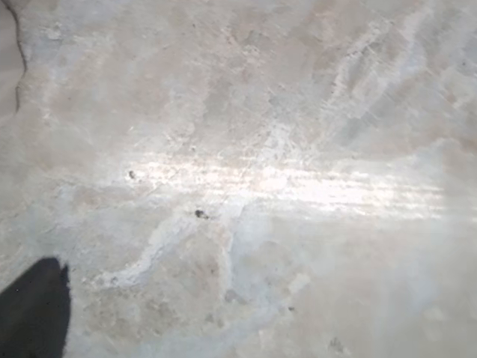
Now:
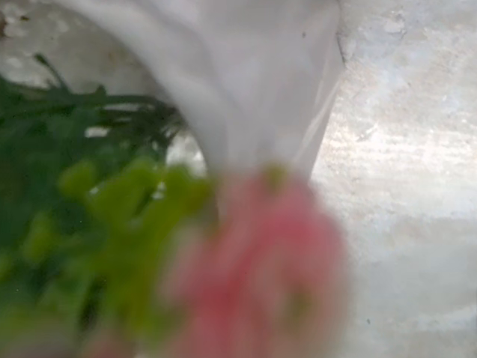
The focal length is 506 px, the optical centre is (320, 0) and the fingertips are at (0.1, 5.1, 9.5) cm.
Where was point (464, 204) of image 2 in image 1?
[119, 175]
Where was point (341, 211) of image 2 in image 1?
[38, 185]
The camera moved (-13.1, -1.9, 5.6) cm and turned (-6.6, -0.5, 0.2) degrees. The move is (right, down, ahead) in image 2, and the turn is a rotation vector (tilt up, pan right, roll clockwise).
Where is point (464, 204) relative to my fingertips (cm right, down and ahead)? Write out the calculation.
Match in image 1: (119, 175)
Lens distortion: small
With the camera's turn undone = (119, 175) rotated by (6.6, 0.5, -0.2) degrees = (131, 112)
Parallax in x = 131 - 464 = -333 px
Pixels from centre = 131 - 320 = -189 px
Depth = (focal length * move right - pixels from centre * move ahead) / parallax = (506 * (-13.1) - (-189) * 5.6) / (-333) = (-6628.6 - (-1058.4)) / (-333) = -5570.2 / (-333) = 16.7 cm
Right of the camera ≈ 4.8 cm
Down from the camera ≈ 6.3 cm
Offset = (right, down, depth) - fingertips = (4.8, 6.3, 16.7) - (0.1, 5.1, 9.5) = (4.7, 1.2, 7.2) cm
Would the fingertips close on that exact spot? no
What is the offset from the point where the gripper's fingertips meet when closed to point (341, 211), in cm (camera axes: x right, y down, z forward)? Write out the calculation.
Match in image 1: (38, 185)
Lens distortion: small
With the camera's turn undone = (38, 185) rotated by (6.6, 0.5, -0.2) degrees = (54, 122)
Parallax in x = 54 - 341 = -287 px
Pixels from centre = 54 - 320 = -266 px
Depth = (focal length * move right - pixels from centre * move ahead) / parallax = (506 * (-13.1) - (-266) * 5.6) / (-287) = (-6628.6 - (-1489.6)) / (-287) = -5139 / (-287) = 17.9 cm
Right of the camera ≈ 0.8 cm
Down from the camera ≈ 7.0 cm
Offset = (right, down, depth) - fingertips = (0.8, 7.0, 17.9) - (0.1, 5.1, 9.5) = (0.7, 1.9, 8.4) cm
Would the fingertips close on that exact spot? no
